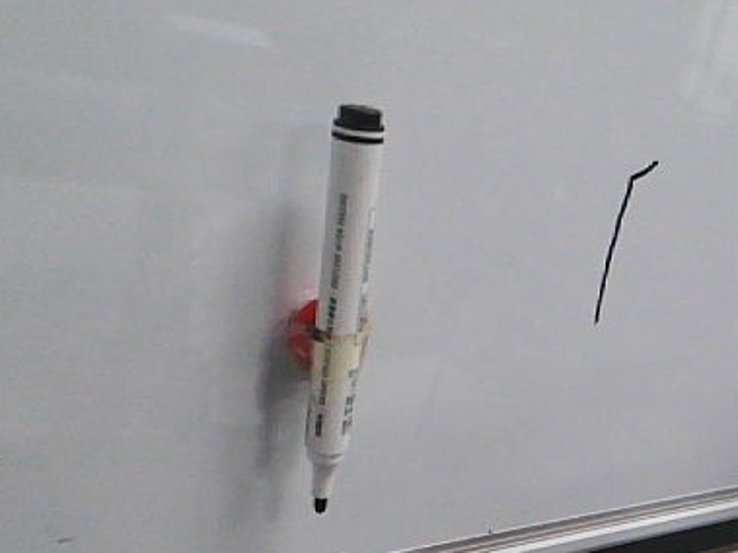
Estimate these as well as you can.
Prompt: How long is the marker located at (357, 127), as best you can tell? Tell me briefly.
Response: I'd guess 134 mm.

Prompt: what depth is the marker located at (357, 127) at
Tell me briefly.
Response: It's about 276 mm away.

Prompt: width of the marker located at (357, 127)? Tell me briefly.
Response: 15 mm or so.

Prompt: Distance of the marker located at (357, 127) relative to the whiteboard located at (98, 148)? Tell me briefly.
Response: Just about 70 mm.

